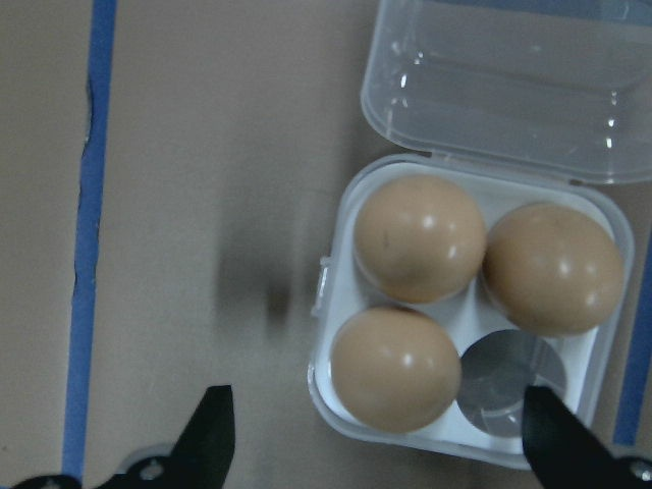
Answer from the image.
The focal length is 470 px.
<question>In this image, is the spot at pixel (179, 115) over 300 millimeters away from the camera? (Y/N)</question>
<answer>N.</answer>
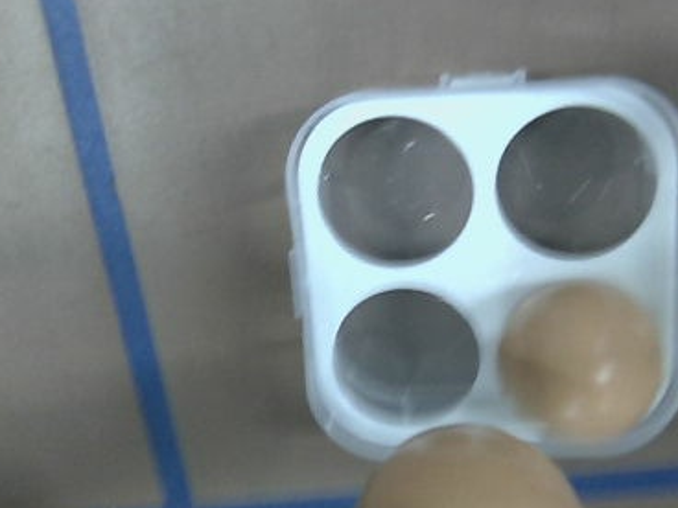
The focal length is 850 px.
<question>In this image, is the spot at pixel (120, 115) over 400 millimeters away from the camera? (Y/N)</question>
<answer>N.</answer>
